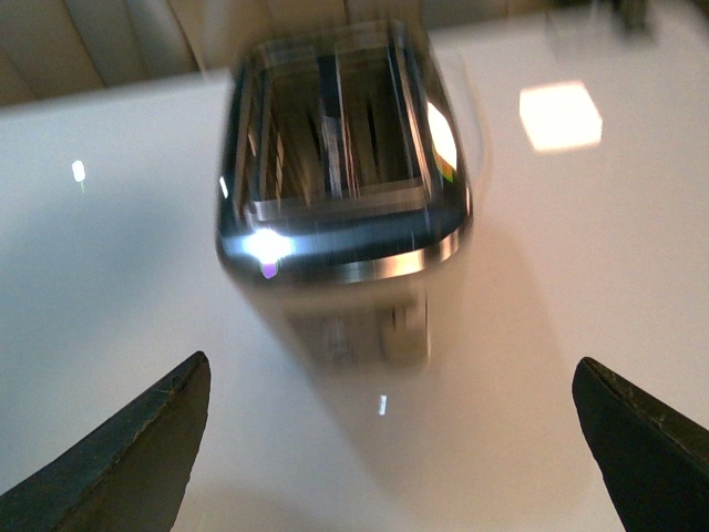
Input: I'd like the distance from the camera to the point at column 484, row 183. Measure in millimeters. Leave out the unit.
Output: 493
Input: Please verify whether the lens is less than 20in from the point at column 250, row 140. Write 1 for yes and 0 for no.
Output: 1
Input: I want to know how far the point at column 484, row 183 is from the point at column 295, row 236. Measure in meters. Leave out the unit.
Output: 0.320
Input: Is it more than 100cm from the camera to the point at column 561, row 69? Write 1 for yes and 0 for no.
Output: 0
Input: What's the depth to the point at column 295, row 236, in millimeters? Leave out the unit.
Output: 238
